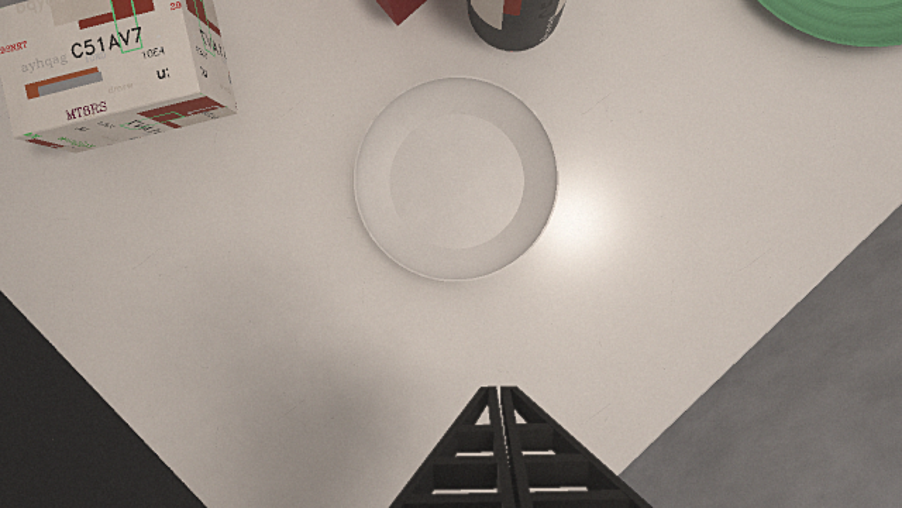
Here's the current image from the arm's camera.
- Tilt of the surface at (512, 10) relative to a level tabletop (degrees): 90
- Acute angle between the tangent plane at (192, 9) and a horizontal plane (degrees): 90
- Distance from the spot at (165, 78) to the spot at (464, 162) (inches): 7.8
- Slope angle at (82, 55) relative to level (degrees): 0
